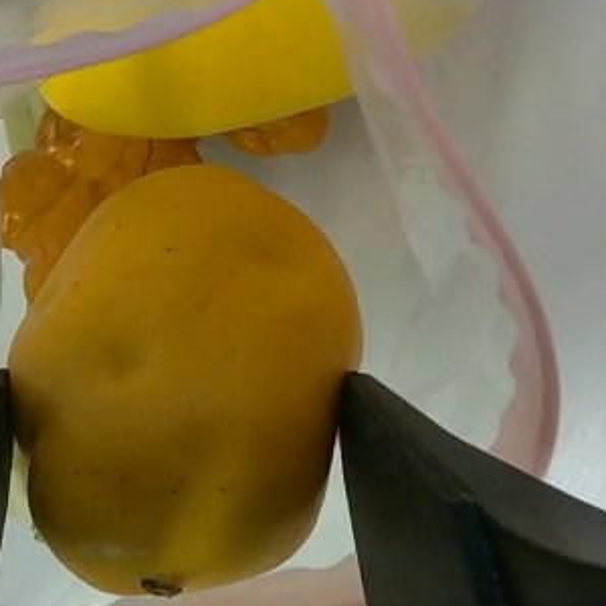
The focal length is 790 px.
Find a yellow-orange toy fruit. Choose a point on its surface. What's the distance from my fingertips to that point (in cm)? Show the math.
Where the fingertips would meet: pixel (178, 392), depth: about 14.9 cm
Yellow-orange toy fruit: pixel (180, 332), depth: about 12.7 cm
Forward = object depth - fingertip depth = 12.7 - 14.9 = -2.2 cm
Right of the fingertips: about 0.1 cm
Down from the fingertips: about -1.3 cm
Straight-line distance = sqrt(forward^2 + right^2 + down^2) = sqrt((-2.2)^2 + 0.1^2 + (-1.3)^2) = 2.6 cm
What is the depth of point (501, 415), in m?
0.23
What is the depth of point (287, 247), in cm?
13.7
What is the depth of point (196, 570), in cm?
12.6
